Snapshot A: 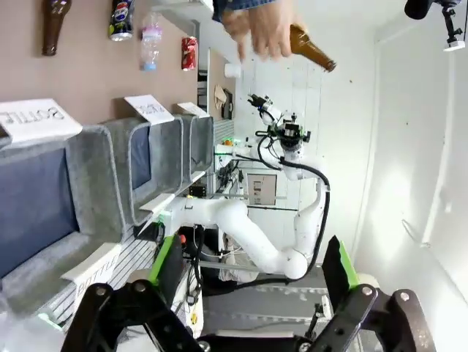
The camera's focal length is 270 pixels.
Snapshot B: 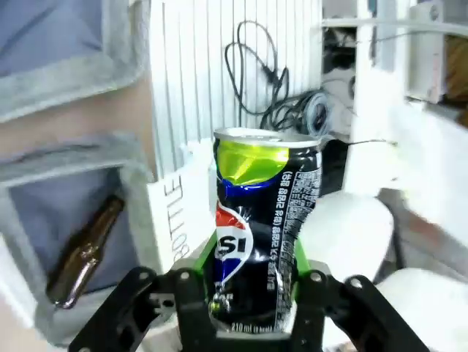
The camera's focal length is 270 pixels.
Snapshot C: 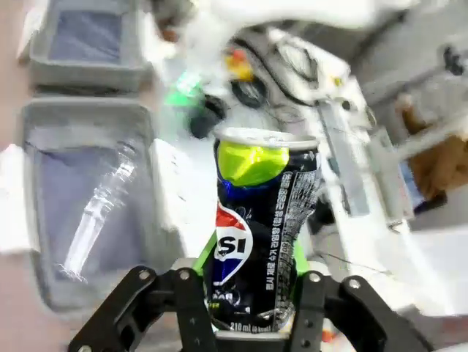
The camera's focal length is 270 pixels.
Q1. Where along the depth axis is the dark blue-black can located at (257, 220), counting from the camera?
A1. The dark blue-black can located at (257, 220) is at a depth of 0.11 m.

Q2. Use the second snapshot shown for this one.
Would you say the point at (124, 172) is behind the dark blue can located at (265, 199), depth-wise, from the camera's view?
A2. Yes

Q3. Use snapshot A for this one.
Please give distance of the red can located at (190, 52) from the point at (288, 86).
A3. Measured in 3D, the distance from the red can located at (190, 52) to the point at (288, 86) is 2.71 m.

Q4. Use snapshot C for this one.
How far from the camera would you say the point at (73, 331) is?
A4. The camera is separated from the point at (73, 331) by 0.31 m.

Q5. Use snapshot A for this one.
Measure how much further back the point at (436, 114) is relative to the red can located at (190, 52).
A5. Depth-wise, the point at (436, 114) exceeds the red can located at (190, 52) by 1.02 m.

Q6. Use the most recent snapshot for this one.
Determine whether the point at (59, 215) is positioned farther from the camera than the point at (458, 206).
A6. No

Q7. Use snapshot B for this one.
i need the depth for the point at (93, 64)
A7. The depth at the point at (93, 64) is 0.26 m.

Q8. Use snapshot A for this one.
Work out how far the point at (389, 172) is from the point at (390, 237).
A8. The distance of the point at (389, 172) from the point at (390, 237) is about 0.79 m.

